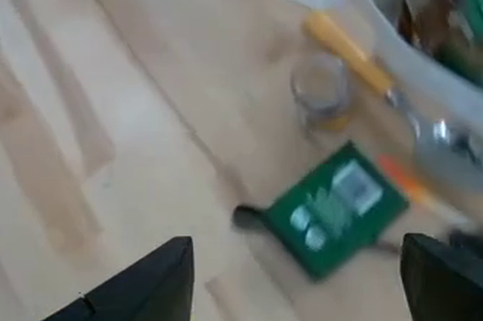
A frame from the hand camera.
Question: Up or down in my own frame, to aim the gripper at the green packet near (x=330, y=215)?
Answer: down

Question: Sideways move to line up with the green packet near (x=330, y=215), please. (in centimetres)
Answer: 3.2cm right

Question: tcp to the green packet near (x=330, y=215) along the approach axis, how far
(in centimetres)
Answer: 17.9cm

